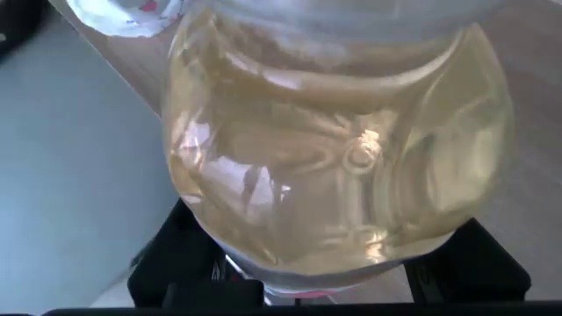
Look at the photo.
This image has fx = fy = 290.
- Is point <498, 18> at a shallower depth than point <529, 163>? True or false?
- false
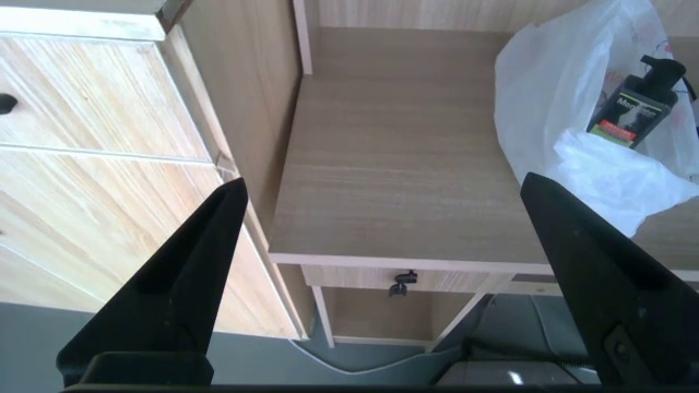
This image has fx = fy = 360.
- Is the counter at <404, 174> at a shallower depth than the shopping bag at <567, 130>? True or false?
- false
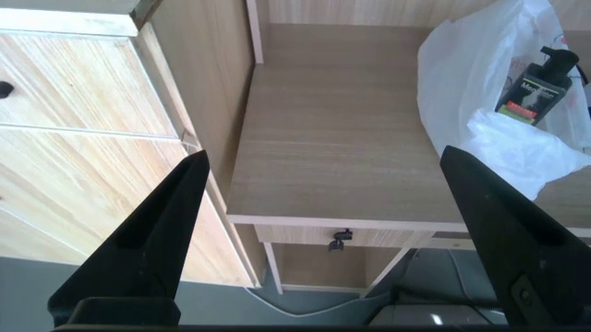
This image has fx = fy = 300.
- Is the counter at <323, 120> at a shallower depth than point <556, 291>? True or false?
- false
